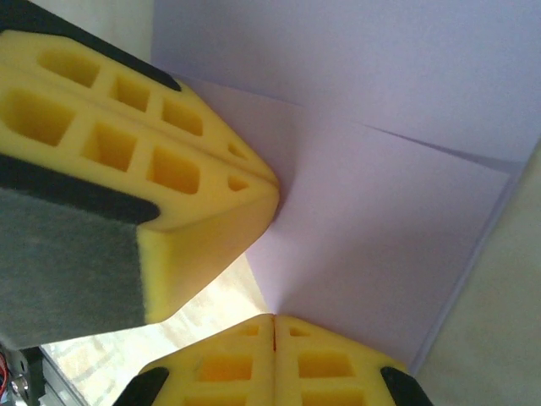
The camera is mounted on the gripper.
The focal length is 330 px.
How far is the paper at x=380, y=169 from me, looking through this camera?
2.8 in
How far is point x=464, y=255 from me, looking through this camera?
2.6 in
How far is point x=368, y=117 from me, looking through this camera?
2.8 in
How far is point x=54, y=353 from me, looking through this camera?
9.3 in
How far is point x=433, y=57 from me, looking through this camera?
2.4 in
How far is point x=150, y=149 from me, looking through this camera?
2.5 in
